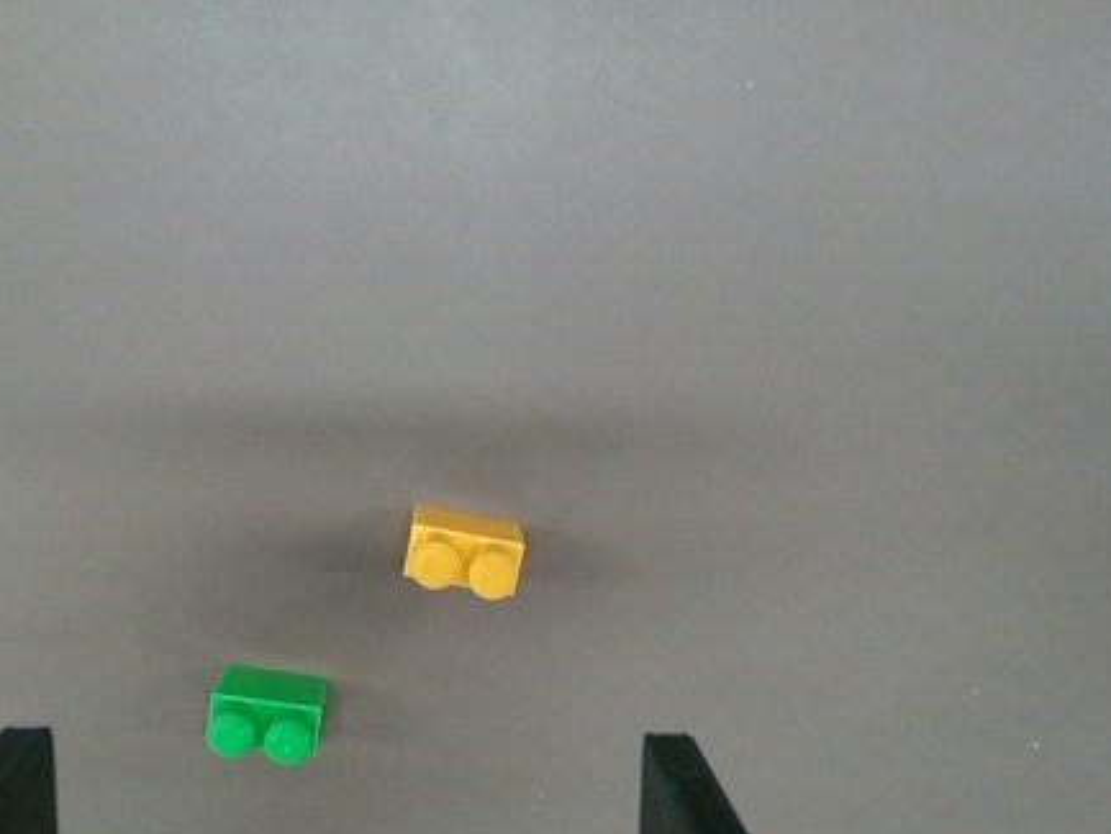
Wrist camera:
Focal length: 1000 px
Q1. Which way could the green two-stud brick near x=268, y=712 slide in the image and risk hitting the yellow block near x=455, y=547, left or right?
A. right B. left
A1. A. right

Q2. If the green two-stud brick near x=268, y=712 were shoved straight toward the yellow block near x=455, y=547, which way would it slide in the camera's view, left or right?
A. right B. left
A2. A. right

